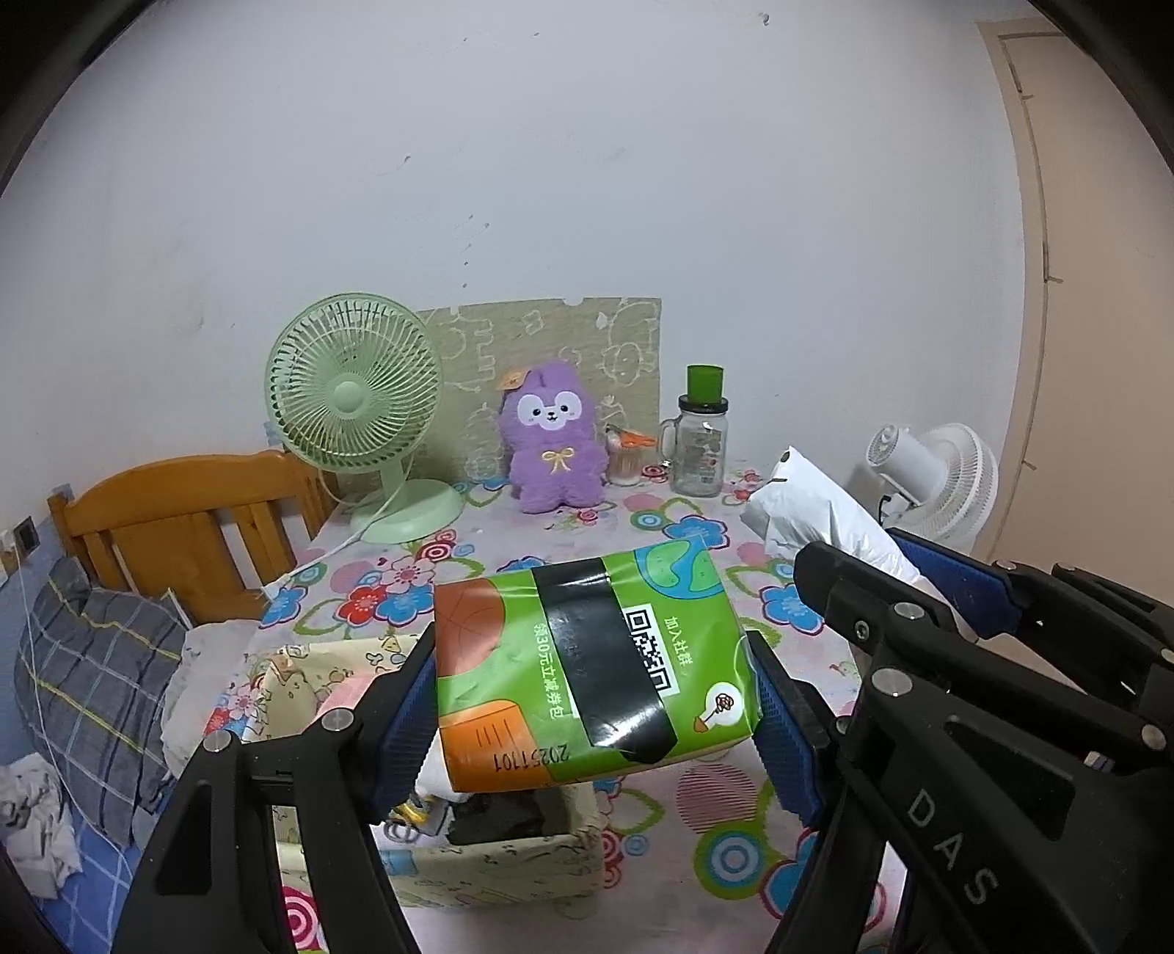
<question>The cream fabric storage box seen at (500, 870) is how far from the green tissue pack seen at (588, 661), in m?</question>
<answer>0.140</answer>
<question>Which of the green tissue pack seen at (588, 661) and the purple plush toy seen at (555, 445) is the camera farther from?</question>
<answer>purple plush toy</answer>
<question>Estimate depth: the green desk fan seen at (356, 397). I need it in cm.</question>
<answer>42.9</answer>
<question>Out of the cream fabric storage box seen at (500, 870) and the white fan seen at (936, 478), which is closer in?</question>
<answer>cream fabric storage box</answer>
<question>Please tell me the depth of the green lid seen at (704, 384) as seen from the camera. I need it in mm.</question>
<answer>592</answer>
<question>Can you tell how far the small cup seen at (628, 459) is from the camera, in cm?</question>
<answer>67.8</answer>
